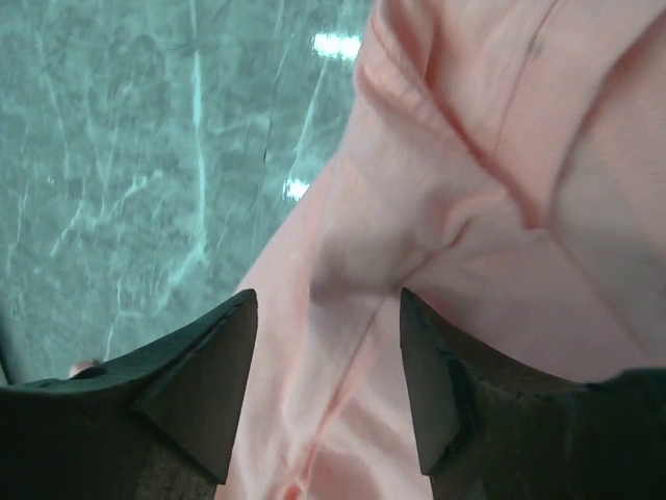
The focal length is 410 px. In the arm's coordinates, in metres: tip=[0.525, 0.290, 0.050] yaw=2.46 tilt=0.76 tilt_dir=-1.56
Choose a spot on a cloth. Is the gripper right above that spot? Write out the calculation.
Cloth: pixel (493, 181)
Going straight down, the gripper lands at: (345, 286)
Error right in the picture ≈ 0.051 m
Error up in the picture ≈ 0.045 m
Picture right, in the arm's axes = (cos(yaw), sin(yaw)) = (cos(2.46), sin(2.46)) = (-0.777, 0.630)
Picture up, in the arm's axes = (-sin(yaw), cos(yaw)) = (-0.630, -0.777)
Move = error right × picture right + error up × picture up = 0.051 × (-0.777, 0.630) + 0.045 × (-0.630, -0.777) = (-0.068, -0.003) m
Goal = tip + move = (0.525, 0.290) + (-0.068, -0.003) = (0.457, 0.287) m
Distance to move = √((-0.068)² + (-0.003)²) = 0.068 m
Lined up (within 0.02 m)? 0.068 ≥ 0.02, so no
